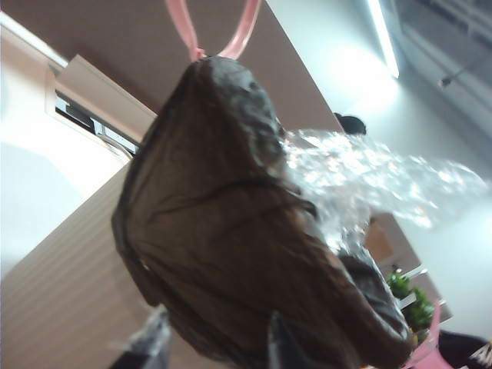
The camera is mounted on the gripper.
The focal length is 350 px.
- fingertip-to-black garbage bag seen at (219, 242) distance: 2.7 inches
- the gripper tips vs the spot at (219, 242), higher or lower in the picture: lower
